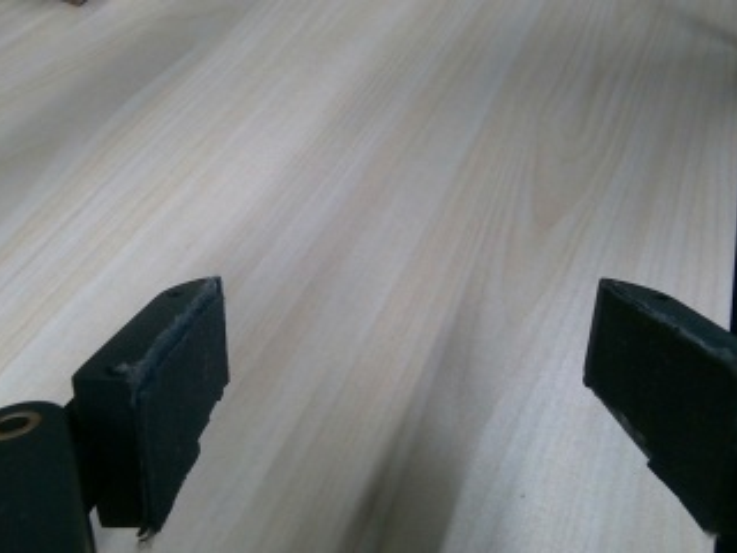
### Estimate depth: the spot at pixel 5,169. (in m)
0.167

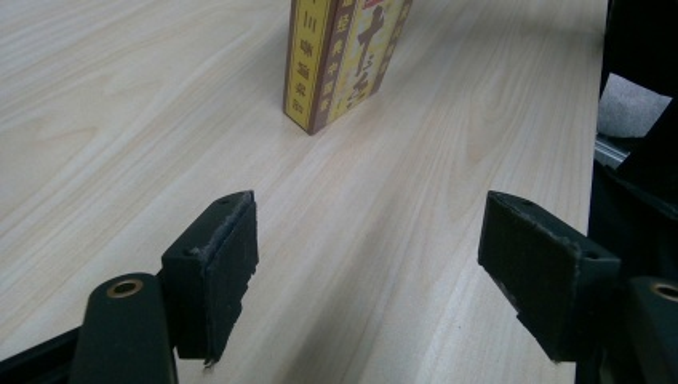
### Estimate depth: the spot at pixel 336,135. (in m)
0.187

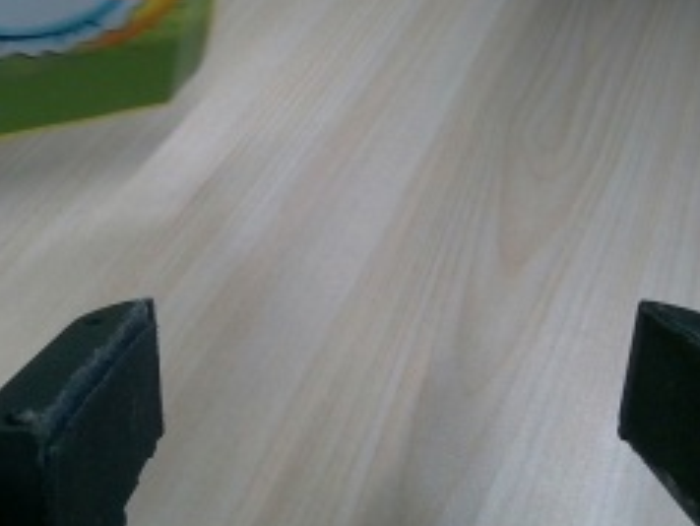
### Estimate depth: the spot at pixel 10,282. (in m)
0.162

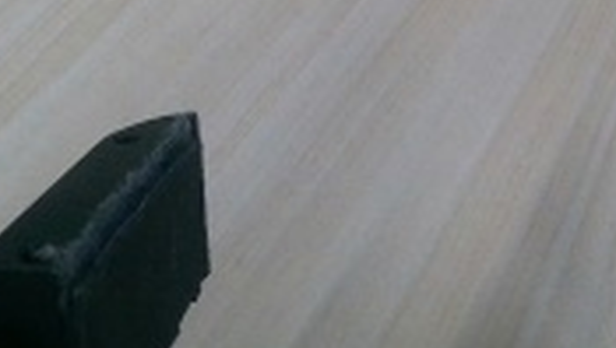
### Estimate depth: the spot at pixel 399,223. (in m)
0.147

